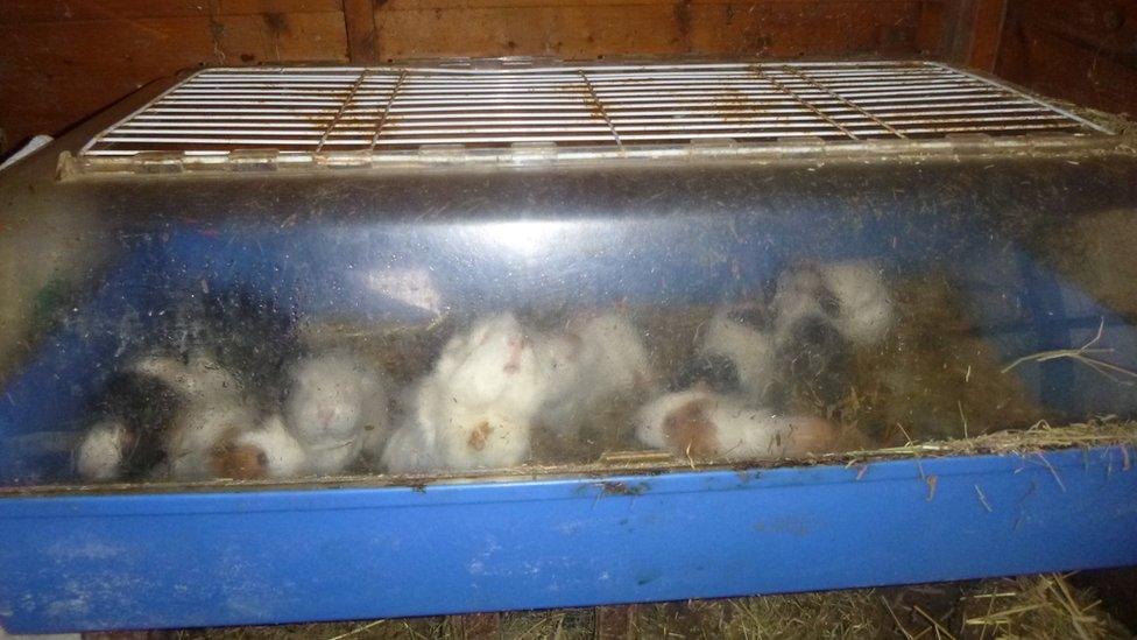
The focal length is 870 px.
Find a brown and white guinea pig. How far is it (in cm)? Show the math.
Position in the image: (729, 429)
Endpoints: (638, 420), (837, 441)
Size in pixels = √((837 − 638)² + (441 − 420)²) = 200 px
Physical size ≈ 14.2 cm
Depth = focal length × physical size ÷ size in pixels = 870 × 14.2 ÷ 200 = 61.8 cm
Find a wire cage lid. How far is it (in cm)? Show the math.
Position in the image: (562, 111)
Endpoints: (86, 146), (1107, 132)
Size in pixels = √((1107 − 86)² + (146 − 132)²) = 1021 px
Physical size ≈ 83.6 cm
Depth = focal length × physical size ÷ size in pixels = 870 × 83.6 ÷ 1021 = 71.2 cm
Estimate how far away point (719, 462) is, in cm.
60.1
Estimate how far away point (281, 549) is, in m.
0.58
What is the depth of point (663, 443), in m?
0.61
